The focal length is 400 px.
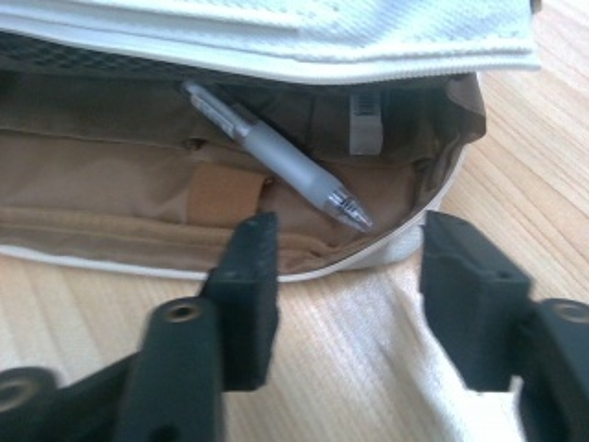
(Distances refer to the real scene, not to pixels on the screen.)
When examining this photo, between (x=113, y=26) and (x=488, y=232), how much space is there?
128mm

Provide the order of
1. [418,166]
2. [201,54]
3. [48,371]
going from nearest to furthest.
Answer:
1. [48,371]
2. [201,54]
3. [418,166]

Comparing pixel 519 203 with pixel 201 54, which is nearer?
pixel 201 54

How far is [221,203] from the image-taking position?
13.5 cm

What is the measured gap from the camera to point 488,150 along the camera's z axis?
5.93 inches

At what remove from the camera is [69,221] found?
0.486ft

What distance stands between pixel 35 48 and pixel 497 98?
16.6cm

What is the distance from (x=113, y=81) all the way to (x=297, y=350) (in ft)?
0.442

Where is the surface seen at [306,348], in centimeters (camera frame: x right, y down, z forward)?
(0.4, 4.0, 12.6)

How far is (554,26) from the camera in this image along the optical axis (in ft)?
0.576

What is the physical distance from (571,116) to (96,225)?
18.7 cm

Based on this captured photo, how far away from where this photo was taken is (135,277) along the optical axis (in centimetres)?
14.4

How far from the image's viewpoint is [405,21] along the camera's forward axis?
8.0cm

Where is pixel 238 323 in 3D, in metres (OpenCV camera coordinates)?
(-0.010, 0.019, 0.074)

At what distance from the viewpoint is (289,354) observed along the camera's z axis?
0.126m

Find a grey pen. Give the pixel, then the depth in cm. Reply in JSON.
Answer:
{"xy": [282, 159], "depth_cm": 13.6}

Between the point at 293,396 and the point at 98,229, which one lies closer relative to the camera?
the point at 293,396

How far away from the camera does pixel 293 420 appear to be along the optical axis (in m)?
0.117
